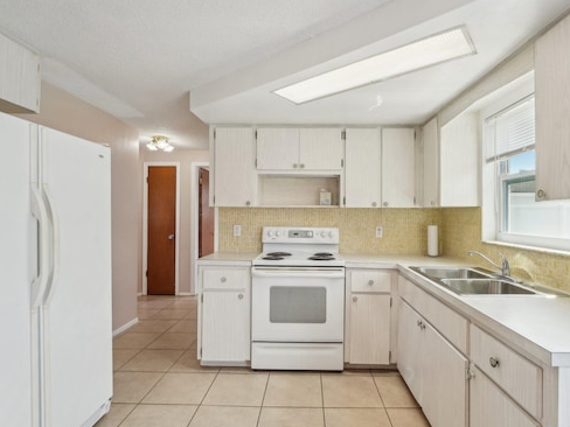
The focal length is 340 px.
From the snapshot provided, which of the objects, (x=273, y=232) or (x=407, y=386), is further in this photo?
(x=273, y=232)

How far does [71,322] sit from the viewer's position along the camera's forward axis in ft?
6.09

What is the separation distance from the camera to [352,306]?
2.69 m

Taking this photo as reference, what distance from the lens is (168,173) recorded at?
17.7ft

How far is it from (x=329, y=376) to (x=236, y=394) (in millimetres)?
724

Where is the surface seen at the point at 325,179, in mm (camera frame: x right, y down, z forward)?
(405, -339, 3371)

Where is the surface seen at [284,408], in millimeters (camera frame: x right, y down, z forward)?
(2, 1264, 2217)

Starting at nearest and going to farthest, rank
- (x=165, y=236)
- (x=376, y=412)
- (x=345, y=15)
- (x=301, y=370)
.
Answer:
1. (x=345, y=15)
2. (x=376, y=412)
3. (x=301, y=370)
4. (x=165, y=236)

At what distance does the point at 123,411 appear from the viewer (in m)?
2.26

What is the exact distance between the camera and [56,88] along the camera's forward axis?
2.86 m

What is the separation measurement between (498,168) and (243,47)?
1921mm

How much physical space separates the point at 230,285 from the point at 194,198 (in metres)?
2.79

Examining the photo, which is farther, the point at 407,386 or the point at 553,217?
the point at 407,386

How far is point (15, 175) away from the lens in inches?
60.9

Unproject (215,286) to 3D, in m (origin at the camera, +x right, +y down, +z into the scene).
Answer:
(-0.55, 0.59, 2.82)

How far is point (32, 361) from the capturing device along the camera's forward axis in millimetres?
1616

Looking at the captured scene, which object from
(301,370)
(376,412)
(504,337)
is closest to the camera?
(504,337)

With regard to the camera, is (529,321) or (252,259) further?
(252,259)

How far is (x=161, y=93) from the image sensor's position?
2.89m

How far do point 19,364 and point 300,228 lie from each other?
7.25ft

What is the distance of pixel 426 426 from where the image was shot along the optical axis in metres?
1.97

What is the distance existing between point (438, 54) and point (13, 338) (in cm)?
237

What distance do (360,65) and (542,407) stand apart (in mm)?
1777
